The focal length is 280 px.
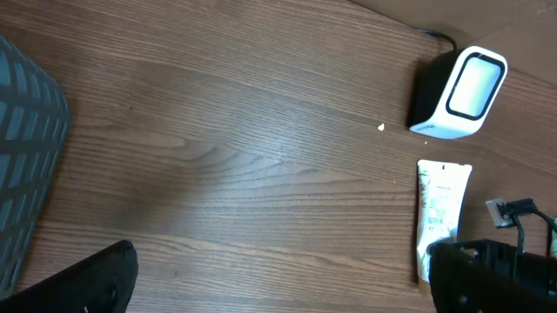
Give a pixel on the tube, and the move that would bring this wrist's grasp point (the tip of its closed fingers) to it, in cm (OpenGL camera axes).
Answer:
(439, 209), offset (26.3, -5.1, -36.5)

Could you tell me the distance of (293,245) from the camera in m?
0.402

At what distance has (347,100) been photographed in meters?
0.421

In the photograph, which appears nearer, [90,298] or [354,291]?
[90,298]

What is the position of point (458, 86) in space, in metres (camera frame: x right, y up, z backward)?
(0.244, 0.098, -0.383)

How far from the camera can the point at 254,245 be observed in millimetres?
386

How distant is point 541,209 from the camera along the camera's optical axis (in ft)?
1.788

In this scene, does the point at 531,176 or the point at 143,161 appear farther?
the point at 531,176

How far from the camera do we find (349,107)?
42.2cm

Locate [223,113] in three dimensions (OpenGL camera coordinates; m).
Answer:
(-0.074, 0.058, -0.371)

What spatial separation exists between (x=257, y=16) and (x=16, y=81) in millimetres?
279

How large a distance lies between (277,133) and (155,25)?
203mm

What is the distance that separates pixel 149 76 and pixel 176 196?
153 mm

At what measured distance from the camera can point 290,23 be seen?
0.394 m

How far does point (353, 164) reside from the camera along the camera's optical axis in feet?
1.400

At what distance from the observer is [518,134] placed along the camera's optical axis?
522 mm

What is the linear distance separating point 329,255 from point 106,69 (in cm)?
38.4

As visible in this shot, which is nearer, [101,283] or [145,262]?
[101,283]
